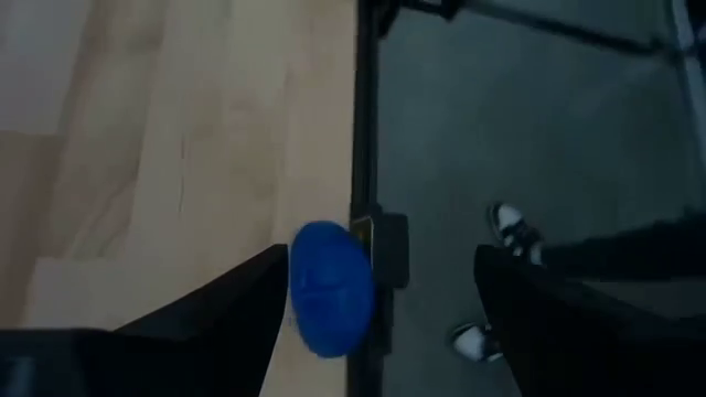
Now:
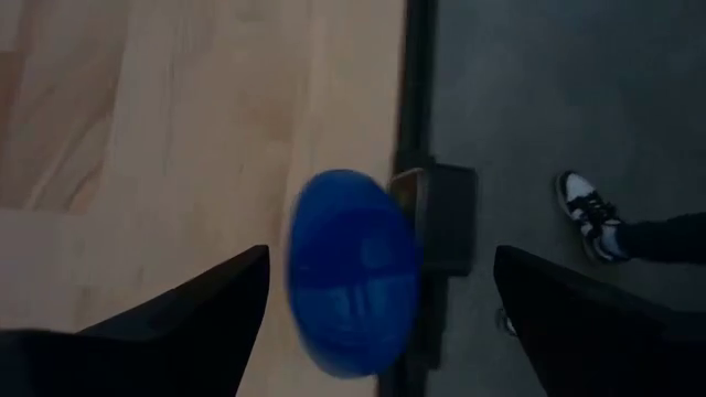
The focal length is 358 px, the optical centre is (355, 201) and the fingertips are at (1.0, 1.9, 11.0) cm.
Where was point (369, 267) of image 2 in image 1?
[343, 280]
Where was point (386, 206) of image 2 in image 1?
[350, 244]
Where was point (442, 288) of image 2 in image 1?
[390, 295]
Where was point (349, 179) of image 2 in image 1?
[325, 228]
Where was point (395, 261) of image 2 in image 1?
[358, 277]
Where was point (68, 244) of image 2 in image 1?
[101, 284]
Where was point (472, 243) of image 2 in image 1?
[408, 266]
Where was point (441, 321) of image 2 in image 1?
[390, 319]
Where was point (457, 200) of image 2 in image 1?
[395, 237]
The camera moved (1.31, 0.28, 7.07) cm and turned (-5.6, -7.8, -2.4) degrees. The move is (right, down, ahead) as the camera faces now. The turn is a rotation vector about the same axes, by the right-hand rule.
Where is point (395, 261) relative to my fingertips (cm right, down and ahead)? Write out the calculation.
Match in image 1: (358, 277)
Lens distortion: small
With the camera's turn undone = (358, 277) rotated by (5.6, 7.8, 2.4) degrees = (404, 243)
Shift in y = 243 - 261 = -18 px
Pixels from centre = 243 - 201 = 42 px
Depth = (focal length · move down - pixels from centre · move ahead) / shift = (358 · 0.28 - 42 · 7.07) / (-18) = (100.24 - 296.94) / (-18) = -196.7 / (-18) = 10.9 cm
Right of the camera = (x - centre x) · depth / focal length = (395 - 355) · 10.9 / 358 = 1.2 cm
Down from the camera = (y - centre y) · depth / focal length = (261 - 201) · 10.9 / 358 = 1.8 cm
Offset = (right, down, depth) - fingertips = (1.2, 1.8, 10.9) - (1.0, 1.9, 11.0) = (0.2, -0.1, -0.1) cm
Would the fingertips close on that exact spot? yes
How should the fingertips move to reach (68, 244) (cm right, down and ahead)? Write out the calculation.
Match in image 1: (101, 284)
Lens distortion: small
With the camera's turn undone = (101, 284) rotated by (5.6, 7.8, 2.4) degrees = (169, 234)
Shift in x = 169 - 68 = 101 px
Pixels from centre = 169 - 355 = -186 px
Depth = (focal length · move right - pixels from centre · move ahead) / shift = (358 · 1.31 - (-186) · 7.07) / 101 = (468.98 - (-1315.02)) / 101 = 1784 / 101 = 17.7 cm
Right of the camera ≈ -14.4 cm
Down from the camera ≈ 2.1 cm
Offset = (right, down, depth) - fingertips = (-14.4, 2.1, 17.7) - (1.0, 1.9, 11.0) = (-15.4, 0.2, 6.7) cm
Would the fingertips close on that exact spot? no
